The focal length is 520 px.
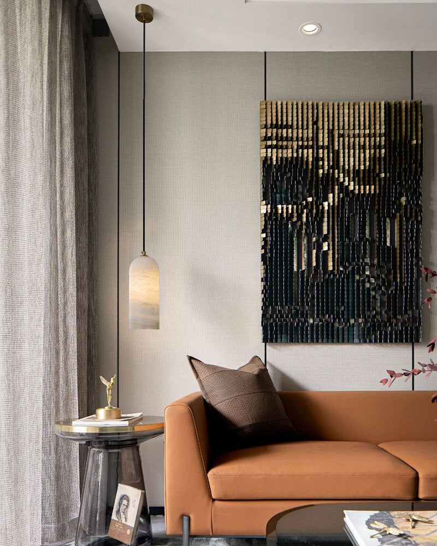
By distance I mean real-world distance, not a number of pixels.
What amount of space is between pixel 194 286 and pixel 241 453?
1.07 metres

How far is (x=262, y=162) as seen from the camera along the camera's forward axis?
122 inches

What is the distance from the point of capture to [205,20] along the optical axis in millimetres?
2773

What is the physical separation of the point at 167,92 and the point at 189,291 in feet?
3.97

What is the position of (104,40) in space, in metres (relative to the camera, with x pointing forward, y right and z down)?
(3.16, -0.69, -1.40)

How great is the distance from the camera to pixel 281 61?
3154 millimetres

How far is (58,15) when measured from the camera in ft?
8.13

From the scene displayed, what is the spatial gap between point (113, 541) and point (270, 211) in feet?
6.22

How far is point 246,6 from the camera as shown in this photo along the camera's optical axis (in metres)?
2.65

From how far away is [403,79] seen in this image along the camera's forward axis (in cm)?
314

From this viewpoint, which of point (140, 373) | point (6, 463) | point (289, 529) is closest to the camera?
point (289, 529)

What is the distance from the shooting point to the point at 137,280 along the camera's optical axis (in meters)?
2.68

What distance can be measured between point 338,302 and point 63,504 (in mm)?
1777

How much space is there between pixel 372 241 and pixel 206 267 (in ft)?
3.22

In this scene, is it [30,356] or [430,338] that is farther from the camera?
[430,338]

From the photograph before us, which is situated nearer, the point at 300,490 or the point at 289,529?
the point at 289,529

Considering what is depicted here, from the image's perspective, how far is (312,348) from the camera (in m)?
3.05

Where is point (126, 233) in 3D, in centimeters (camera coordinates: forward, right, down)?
(312, -55, -23)

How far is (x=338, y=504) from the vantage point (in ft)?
5.62

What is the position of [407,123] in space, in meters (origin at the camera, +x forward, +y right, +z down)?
(3.07, 1.11, -0.88)

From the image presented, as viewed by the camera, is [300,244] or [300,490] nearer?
[300,490]

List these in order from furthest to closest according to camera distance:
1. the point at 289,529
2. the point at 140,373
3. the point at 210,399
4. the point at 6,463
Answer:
the point at 140,373, the point at 210,399, the point at 6,463, the point at 289,529

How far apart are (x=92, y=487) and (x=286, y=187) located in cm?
190
